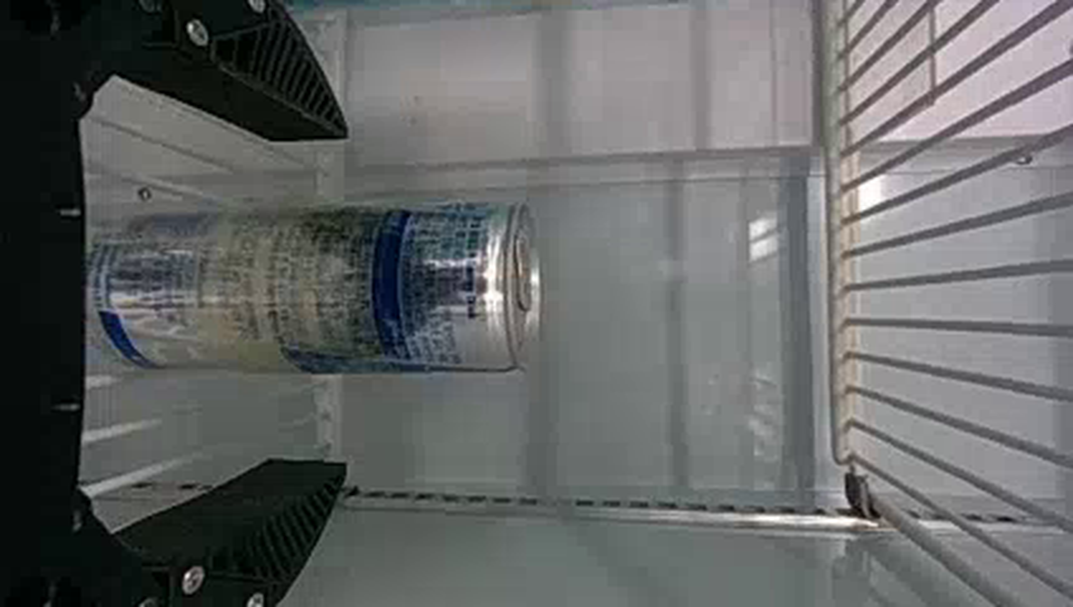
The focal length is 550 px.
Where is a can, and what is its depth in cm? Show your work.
Position in the image: (337, 289)
Endpoints: (311, 208), (314, 373)
Apparent span = sqrt((314 - 311)^2 + (373 - 208)^2) = 165 px
Real span ≈ 4.9 cm
Depth = focal length * real span / apparent span = 550 * 4.9 / 165 = 16.3 cm
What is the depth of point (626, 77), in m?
0.304
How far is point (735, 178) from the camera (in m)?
0.303
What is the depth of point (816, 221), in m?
0.304
